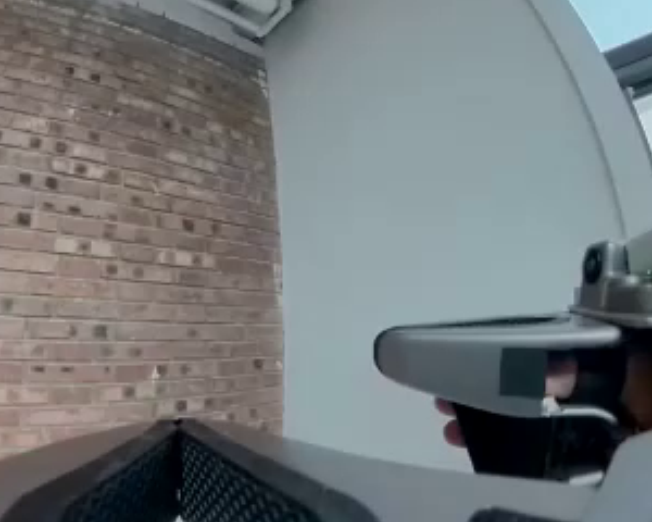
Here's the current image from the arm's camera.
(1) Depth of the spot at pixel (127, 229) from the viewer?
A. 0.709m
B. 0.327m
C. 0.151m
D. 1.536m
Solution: A
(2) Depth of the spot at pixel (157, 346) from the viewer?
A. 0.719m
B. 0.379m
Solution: A
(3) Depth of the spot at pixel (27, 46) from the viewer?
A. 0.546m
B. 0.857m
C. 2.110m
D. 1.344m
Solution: A
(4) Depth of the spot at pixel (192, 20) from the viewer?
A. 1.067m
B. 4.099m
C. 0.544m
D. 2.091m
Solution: A
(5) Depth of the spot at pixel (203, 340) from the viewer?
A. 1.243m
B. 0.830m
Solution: B
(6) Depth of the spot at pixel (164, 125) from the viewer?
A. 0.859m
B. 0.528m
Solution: A
